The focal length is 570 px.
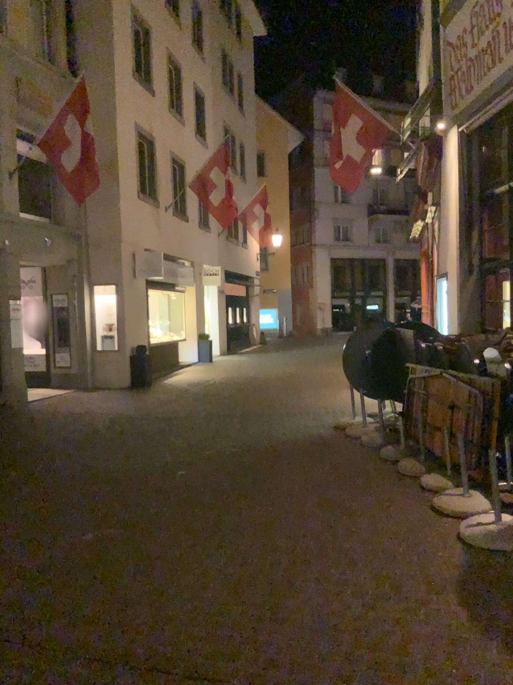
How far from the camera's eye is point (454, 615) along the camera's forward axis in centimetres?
270

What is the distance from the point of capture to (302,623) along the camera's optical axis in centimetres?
277

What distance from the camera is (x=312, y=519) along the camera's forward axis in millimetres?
4086

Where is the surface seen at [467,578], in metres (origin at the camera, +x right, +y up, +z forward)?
(1.13, -1.29, 3.04)

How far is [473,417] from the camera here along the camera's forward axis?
174 inches

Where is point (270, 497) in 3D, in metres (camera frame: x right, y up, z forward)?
(0.12, -1.32, 4.64)

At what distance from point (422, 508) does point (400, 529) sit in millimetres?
422

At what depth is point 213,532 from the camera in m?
4.01

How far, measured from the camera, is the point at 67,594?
10.9 ft

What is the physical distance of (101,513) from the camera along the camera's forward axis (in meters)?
4.59

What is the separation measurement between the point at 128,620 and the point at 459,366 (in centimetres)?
319

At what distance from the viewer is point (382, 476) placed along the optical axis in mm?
4891

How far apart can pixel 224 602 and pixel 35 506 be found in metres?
2.57

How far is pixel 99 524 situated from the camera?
437cm

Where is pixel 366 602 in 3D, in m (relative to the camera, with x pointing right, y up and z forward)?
(0.56, -1.35, 2.90)
